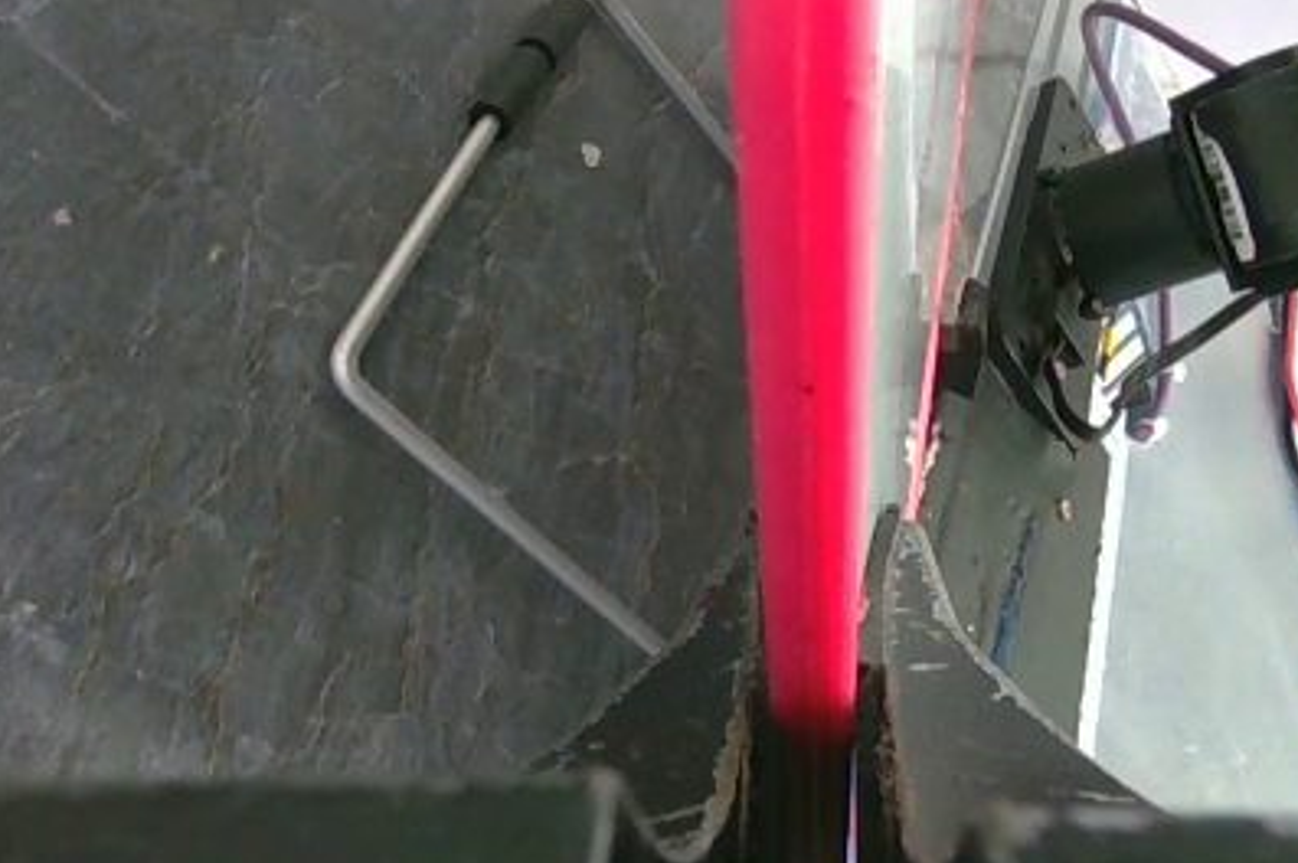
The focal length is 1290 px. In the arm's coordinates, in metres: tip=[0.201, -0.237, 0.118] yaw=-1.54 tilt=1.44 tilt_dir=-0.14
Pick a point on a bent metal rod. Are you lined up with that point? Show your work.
Bent metal rod: pixel (436, 459)
Where the gripper would land, going straight down: (272, 709)
Gap right in the image ≈ 0.025 m
Gap up in the image ≈ 0.055 m
Image right, in the arm's axes = (cos(yaw), sin(yaw)) = (cos(-1.54), sin(-1.54)) = (0.031, -1.000)
Image up, in the arm's axes = (-sin(yaw), cos(yaw)) = (1.000, 0.031)
Move = gap right * image right + gap up * image up = 0.025 * (0.031, -1.000) + 0.055 * (1.000, 0.031) = (0.056, -0.023) m
New position = tip + move = (0.201, -0.237) + (0.056, -0.023) = (0.257, -0.260) m
Length of the move = sqrt(0.056^2 + (-0.023)^2) = 0.061 m
Lined up (within 0.02 m)? 0.061 >= 0.02, so no
